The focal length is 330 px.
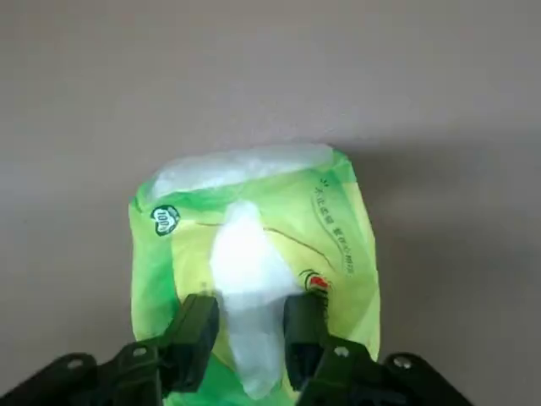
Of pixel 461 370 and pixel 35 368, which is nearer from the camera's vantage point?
pixel 461 370

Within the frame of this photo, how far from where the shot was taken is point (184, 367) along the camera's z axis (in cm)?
10.3

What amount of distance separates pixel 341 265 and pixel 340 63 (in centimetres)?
10.5

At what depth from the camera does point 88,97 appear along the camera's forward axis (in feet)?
0.643

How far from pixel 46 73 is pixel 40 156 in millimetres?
52

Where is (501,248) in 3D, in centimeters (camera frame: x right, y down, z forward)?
(12.2, 2.2, 17.2)

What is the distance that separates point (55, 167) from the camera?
20.7 centimetres

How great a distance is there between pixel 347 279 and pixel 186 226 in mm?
74

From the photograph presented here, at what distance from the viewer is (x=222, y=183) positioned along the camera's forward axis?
0.140 meters

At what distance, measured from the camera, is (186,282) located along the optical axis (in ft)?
0.468

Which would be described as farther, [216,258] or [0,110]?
[0,110]

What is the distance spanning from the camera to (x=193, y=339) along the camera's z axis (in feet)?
0.349

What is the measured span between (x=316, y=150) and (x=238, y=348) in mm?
95

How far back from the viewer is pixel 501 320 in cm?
17.8

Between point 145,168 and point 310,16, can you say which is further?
point 145,168

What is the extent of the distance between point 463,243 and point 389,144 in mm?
67

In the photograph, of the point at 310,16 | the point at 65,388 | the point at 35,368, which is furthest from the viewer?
the point at 35,368

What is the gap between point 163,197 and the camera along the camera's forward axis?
0.474 ft

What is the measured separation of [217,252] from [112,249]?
0.102 meters

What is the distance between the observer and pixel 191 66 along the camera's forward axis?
18.3cm

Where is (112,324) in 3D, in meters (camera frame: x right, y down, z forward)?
(-0.108, 0.079, 0.218)

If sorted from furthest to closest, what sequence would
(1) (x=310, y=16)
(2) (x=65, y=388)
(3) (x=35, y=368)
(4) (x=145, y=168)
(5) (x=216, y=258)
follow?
(3) (x=35, y=368), (4) (x=145, y=168), (1) (x=310, y=16), (5) (x=216, y=258), (2) (x=65, y=388)

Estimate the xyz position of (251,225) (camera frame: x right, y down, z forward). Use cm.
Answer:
(-1.0, 0.8, 14.4)
